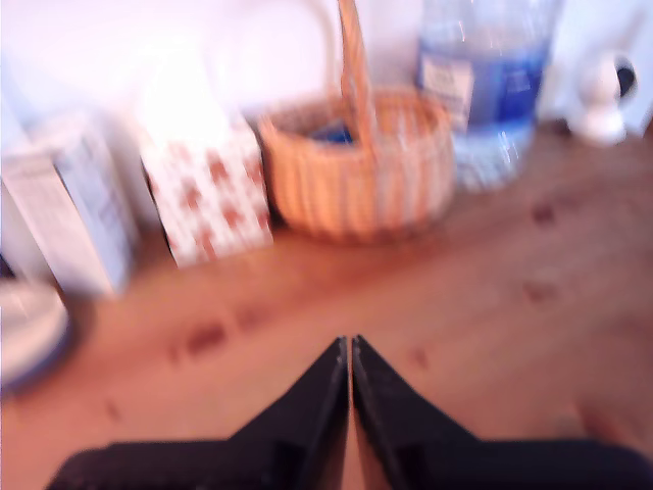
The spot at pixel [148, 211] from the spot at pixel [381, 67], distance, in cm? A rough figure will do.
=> About 33 cm.
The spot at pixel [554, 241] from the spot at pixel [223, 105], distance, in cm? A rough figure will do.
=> About 40 cm.
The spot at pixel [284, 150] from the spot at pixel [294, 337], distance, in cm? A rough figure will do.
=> About 19 cm.
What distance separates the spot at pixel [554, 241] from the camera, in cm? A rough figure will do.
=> The spot at pixel [554, 241] sits about 53 cm away.
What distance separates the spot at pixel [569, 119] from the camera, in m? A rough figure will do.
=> Maybe 0.72 m.
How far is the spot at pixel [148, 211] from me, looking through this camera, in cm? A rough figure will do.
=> Around 55 cm.
